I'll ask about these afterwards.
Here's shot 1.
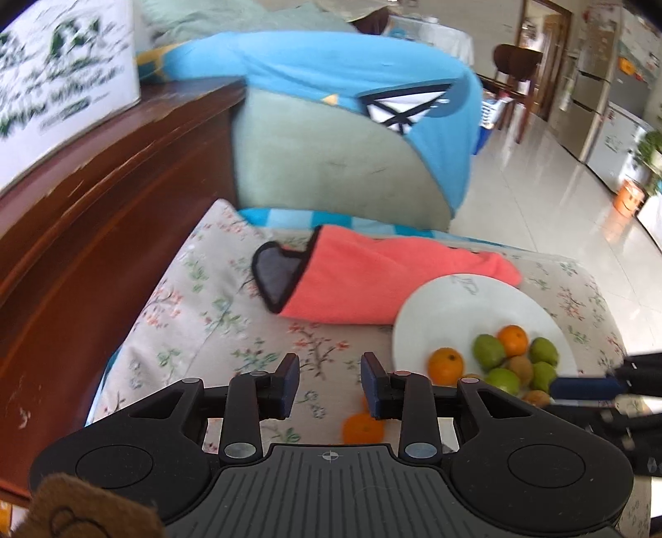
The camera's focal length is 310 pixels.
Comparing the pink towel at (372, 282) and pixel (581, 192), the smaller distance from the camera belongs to the pink towel at (372, 282).
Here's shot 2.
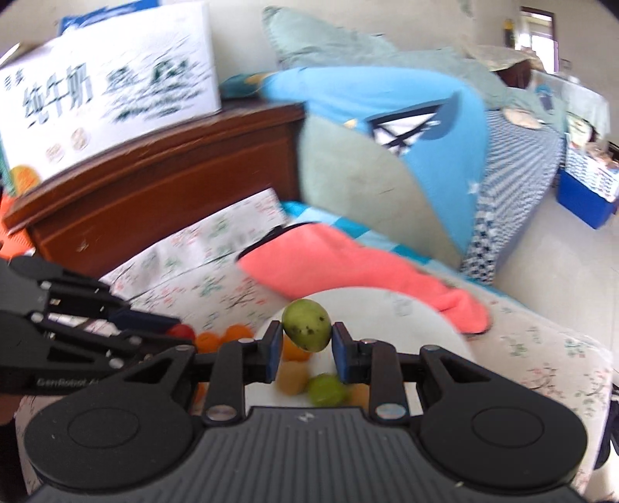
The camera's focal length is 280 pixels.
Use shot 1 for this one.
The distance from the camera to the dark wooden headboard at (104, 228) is 180 mm.
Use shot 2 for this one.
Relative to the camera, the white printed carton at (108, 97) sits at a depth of 285 mm.
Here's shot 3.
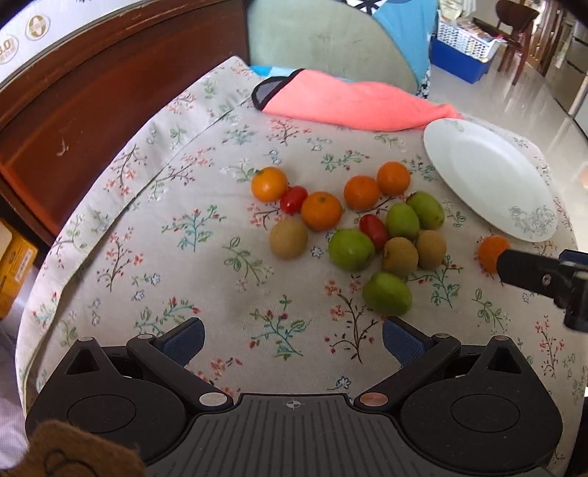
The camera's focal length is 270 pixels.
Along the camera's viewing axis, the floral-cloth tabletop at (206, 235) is 218 mm out.
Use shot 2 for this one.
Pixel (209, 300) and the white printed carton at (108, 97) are 323 mm apart.
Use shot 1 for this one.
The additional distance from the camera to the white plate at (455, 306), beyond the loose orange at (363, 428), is 102 mm.
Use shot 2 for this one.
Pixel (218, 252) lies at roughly 400 mm from the camera.
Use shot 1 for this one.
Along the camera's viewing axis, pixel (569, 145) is 2236 mm out.
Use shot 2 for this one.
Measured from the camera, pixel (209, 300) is 327 mm away.
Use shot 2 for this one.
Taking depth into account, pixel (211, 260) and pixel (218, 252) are 15 mm apart.
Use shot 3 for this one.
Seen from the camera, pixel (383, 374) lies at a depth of 164 mm.
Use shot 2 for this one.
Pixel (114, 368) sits 110 mm from the camera.
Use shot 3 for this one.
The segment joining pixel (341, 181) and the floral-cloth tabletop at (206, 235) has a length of 131 mm.
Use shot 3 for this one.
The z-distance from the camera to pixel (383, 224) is 208 mm.
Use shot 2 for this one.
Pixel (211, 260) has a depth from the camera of 394 mm.
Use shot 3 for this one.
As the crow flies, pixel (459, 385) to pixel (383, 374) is 115 mm.
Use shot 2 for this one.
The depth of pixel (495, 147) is 660 mm.
